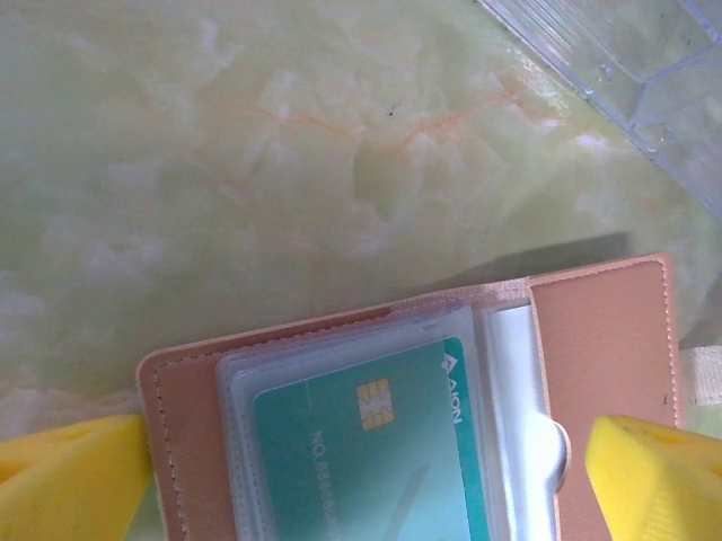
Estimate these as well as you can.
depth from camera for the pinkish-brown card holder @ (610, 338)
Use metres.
0.135 m

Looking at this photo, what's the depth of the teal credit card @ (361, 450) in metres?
0.102 m

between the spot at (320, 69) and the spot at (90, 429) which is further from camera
The spot at (320, 69)

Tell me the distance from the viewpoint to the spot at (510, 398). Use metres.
0.122 m

